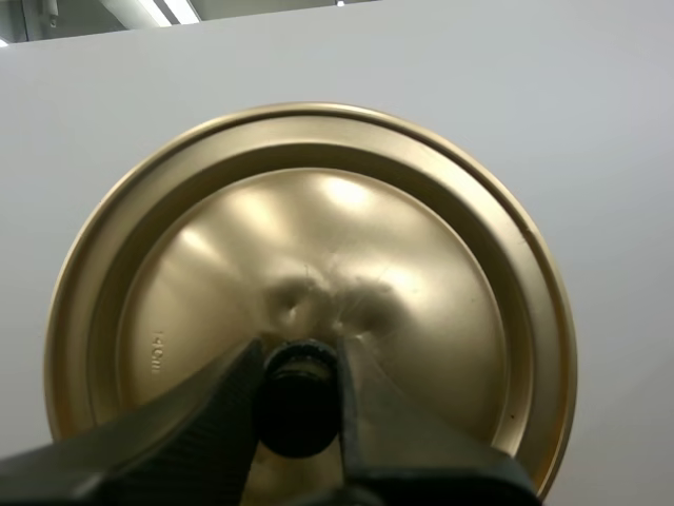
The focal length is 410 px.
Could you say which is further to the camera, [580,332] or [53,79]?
[53,79]

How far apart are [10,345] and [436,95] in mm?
612

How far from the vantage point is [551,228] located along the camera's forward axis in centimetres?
46.3

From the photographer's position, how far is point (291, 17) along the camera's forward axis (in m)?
0.549

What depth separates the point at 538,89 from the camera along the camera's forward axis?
1.613 ft

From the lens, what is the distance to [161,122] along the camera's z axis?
1.742ft

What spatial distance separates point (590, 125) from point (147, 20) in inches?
94.01

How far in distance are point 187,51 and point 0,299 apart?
0.405 meters

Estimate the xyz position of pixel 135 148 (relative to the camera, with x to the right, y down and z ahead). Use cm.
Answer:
(-27.3, -13.6, 53.0)

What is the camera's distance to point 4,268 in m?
0.521

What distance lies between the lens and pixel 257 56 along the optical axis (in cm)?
53.8

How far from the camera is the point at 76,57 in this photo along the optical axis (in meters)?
0.566

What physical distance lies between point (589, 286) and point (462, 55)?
12.41 inches

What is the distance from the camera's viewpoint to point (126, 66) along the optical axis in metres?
0.552

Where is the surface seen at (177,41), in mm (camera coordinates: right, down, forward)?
(-229, -288, 556)

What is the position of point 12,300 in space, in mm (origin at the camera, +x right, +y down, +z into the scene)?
(-422, 62, 515)

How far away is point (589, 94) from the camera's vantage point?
486 mm

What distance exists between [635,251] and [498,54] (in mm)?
284

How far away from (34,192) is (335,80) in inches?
16.27
